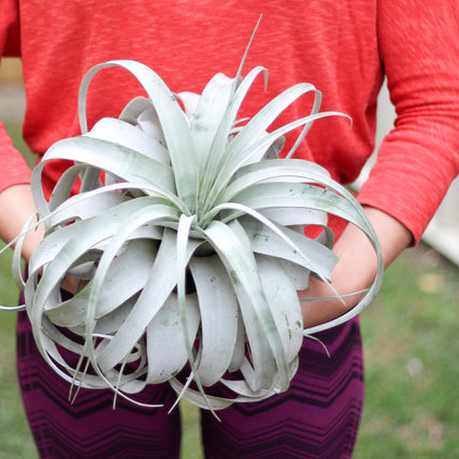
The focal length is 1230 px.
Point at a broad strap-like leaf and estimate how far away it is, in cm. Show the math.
Location: (166, 123)
Edge pixels: (110, 62), (196, 193)
Apparent size = √((196 - 110)² + (193 - 62)²) = 157 px
True size ≈ 14.0 cm
Depth = focal length × true size / apparent size = 1230 × 14.0 / 157 = 109.7 cm
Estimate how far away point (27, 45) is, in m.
1.340
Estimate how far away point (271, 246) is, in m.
1.096
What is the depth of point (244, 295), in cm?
106.3
